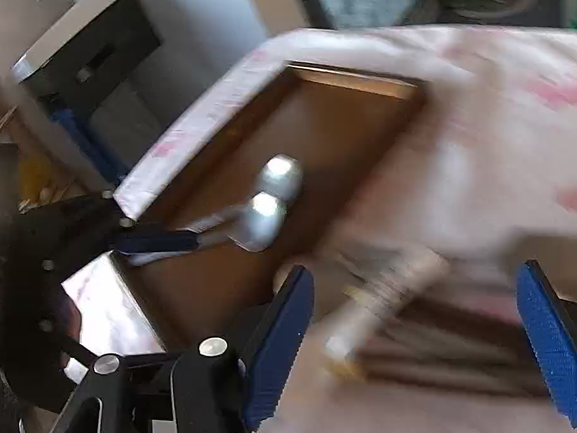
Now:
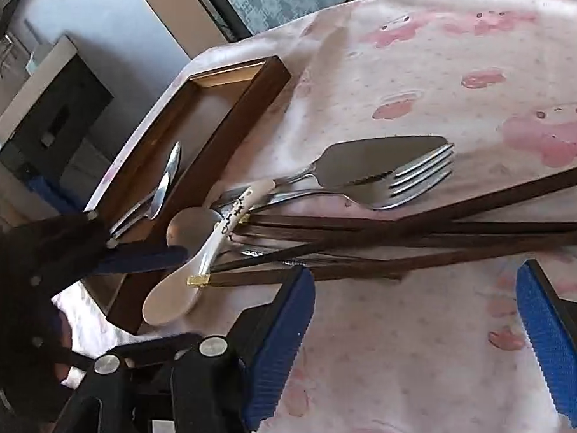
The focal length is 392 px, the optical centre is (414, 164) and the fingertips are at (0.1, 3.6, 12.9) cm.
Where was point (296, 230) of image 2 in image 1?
[466, 326]
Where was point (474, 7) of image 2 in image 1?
out of view
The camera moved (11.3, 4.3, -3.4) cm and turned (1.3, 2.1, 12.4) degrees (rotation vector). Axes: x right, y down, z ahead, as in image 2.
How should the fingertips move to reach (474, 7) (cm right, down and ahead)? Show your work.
Match in image 1: out of view, so can't triangulate
Depth by eye ≈ 31.8 cm
Right of the camera ≈ 5.3 cm
Down from the camera ≈ -13.7 cm
From the fingertips = (right, down, depth) - fingertips = (5.3, -13.7, 31.8) - (0.1, 3.6, 12.9) = (5.2, -17.3, 18.9) cm
Between the fingers? no
